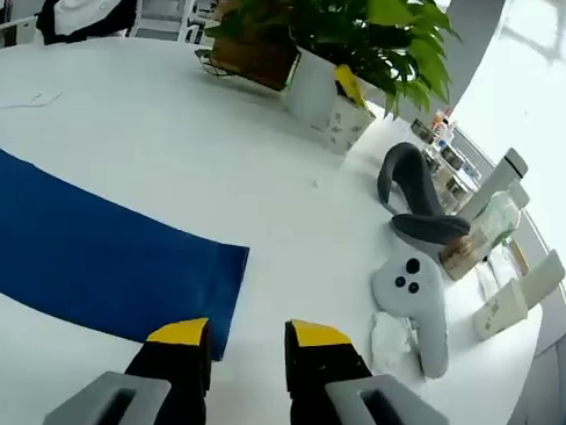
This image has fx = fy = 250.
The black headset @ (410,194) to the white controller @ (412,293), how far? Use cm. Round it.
Between the black headset @ (410,194) and the white controller @ (412,293), the distance is 22 cm.
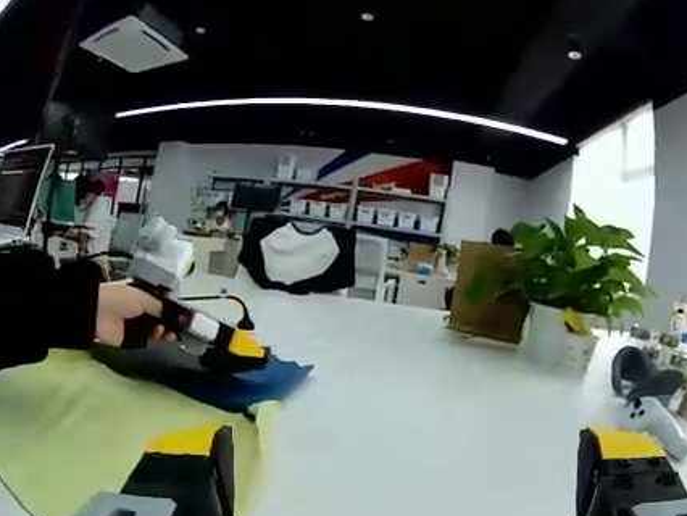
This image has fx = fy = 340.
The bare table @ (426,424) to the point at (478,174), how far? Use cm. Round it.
Between the bare table @ (426,424) and the point at (478,174), the distance is 542 cm.
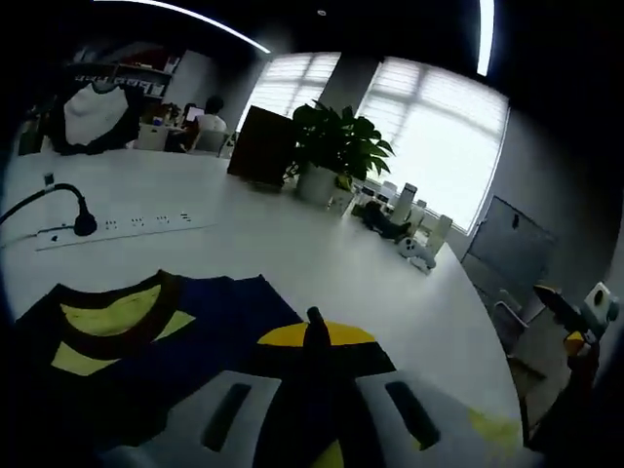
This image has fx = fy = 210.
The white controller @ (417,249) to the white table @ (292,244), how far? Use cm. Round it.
Between the white controller @ (417,249) and the white table @ (292,244), the distance is 39 cm.
